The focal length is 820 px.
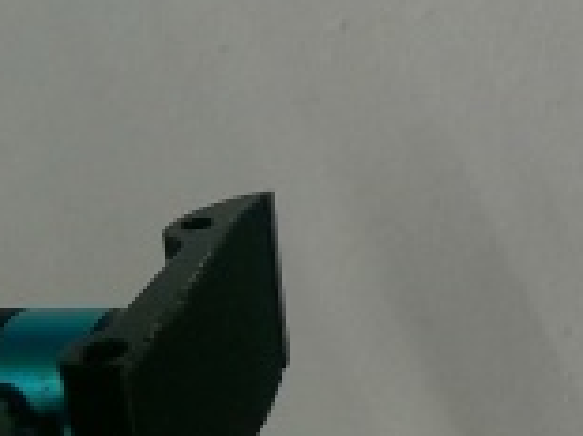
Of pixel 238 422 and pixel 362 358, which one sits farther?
pixel 362 358

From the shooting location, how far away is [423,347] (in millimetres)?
185

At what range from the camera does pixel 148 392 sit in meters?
0.073

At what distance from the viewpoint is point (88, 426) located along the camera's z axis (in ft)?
0.233

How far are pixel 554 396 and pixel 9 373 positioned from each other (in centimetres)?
13.2

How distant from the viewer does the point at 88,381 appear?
7.0cm

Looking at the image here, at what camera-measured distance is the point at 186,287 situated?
0.082 meters

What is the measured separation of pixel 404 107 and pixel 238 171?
4.0 cm

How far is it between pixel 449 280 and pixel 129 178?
75 mm

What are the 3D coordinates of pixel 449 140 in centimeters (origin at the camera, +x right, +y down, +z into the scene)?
(3.6, -1.8, 18.5)

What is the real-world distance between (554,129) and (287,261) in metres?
0.068

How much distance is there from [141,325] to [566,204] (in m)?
0.129

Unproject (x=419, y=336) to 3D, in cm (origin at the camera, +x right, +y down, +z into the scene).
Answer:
(2.9, 2.7, 18.5)

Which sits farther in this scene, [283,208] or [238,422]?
[283,208]

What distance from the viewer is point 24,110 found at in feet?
0.658

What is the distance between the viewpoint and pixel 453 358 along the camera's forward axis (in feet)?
0.604

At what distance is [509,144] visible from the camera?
0.599ft

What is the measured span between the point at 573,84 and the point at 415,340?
2.73 inches

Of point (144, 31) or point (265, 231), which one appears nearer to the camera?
point (265, 231)

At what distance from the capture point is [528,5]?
0.598 feet

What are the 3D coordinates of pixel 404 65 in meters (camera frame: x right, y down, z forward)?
(0.026, -0.035, 0.187)
